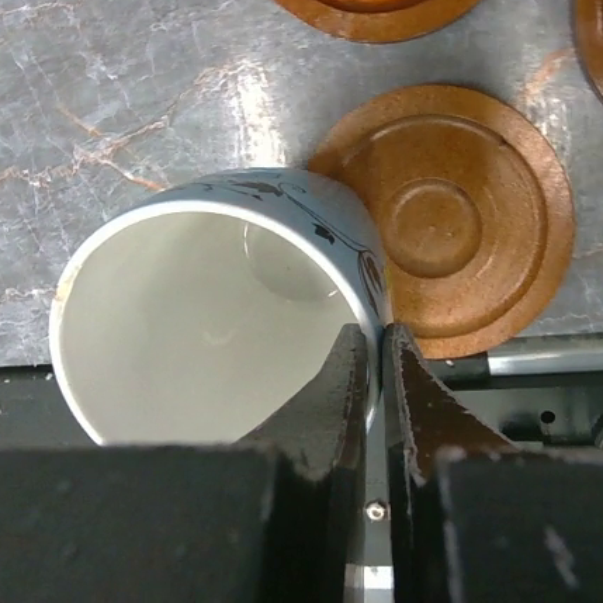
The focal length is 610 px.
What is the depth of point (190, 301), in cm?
18.7
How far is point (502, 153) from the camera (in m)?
0.225
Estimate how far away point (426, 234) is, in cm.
24.2
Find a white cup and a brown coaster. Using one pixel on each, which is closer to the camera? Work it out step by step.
White cup: pixel (218, 283), depth: about 19.9 cm
Brown coaster: pixel (450, 167), depth: about 23.1 cm
Compare the depths: 19.9 < 23.1
Closer to the camera: white cup
